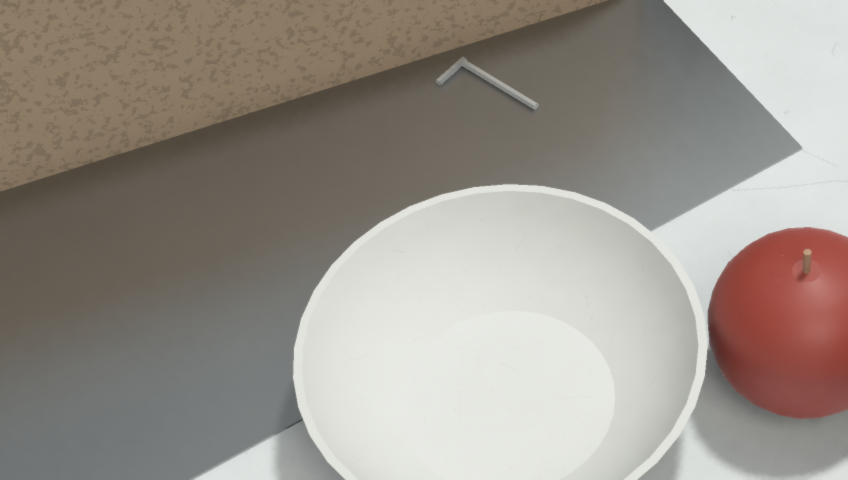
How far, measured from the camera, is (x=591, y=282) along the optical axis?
72.4 cm

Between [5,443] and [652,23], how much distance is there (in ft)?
0.996

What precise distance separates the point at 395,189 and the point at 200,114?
87mm

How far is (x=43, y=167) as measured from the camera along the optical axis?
0.801 meters

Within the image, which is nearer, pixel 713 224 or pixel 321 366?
pixel 321 366

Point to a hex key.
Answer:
[487, 78]

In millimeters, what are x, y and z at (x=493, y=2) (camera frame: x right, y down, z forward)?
(28, -95, 807)

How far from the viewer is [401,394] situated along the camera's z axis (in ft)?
2.354

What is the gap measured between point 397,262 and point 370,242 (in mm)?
14

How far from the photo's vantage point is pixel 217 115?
80.9 centimetres

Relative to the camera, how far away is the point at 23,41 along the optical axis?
2.455ft

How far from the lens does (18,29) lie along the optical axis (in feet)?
2.438

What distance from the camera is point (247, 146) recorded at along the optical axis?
802mm

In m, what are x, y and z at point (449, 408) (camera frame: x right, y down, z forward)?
(0.009, 0.059, 0.712)

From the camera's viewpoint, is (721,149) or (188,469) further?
(721,149)

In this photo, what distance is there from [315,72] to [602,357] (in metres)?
0.177

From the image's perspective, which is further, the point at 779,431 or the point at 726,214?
the point at 726,214

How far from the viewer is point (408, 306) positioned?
729 millimetres
